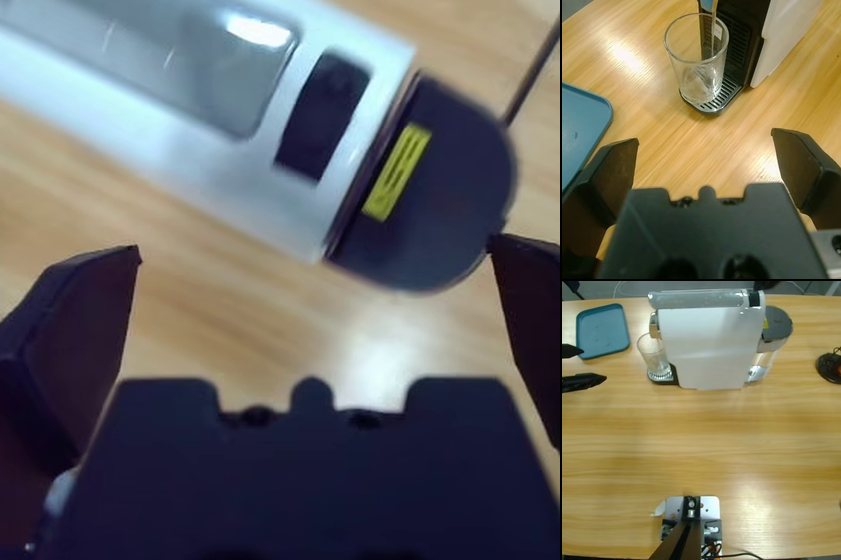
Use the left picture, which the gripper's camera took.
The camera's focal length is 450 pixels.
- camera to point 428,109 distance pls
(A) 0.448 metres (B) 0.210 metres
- (B)
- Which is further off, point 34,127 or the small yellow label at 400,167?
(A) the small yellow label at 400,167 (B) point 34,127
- (B)
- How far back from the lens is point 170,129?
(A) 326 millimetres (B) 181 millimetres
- (B)
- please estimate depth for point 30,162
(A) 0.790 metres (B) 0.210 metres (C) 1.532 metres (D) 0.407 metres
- (D)
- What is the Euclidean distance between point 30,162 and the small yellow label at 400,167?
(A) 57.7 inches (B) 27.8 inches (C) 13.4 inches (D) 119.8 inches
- (C)
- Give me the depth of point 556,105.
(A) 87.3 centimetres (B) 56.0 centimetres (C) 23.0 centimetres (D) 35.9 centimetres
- (D)
